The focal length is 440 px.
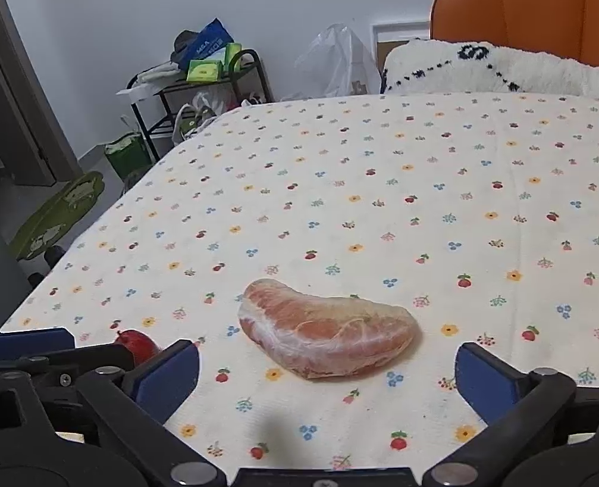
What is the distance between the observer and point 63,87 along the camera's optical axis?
2.288m

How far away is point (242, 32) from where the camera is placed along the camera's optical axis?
5.618ft

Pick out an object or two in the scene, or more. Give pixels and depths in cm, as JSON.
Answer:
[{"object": "peeled pomelo segment", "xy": [328, 335], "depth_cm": 17.9}, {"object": "red fruit", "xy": [138, 344], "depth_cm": 20.9}]

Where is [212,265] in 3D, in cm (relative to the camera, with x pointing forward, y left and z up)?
(26.9, 5.4, -1.4)

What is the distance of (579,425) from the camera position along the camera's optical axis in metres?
0.072

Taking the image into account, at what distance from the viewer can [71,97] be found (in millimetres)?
2352

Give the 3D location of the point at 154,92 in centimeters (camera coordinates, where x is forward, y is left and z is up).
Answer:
(181.2, 64.7, 66.1)

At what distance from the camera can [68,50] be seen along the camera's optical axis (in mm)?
2142

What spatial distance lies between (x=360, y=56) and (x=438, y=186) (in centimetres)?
129.7

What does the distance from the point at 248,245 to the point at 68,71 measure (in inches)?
102.28

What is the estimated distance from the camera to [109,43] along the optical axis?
6.573 feet

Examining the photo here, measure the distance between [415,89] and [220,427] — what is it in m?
0.581

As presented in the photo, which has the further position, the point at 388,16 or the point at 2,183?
the point at 2,183

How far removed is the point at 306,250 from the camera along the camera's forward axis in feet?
0.840

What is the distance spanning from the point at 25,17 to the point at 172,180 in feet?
8.136

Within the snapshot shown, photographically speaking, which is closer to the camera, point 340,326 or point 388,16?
point 340,326

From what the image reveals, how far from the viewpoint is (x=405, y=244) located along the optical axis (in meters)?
0.237

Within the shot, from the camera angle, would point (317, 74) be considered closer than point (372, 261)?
No
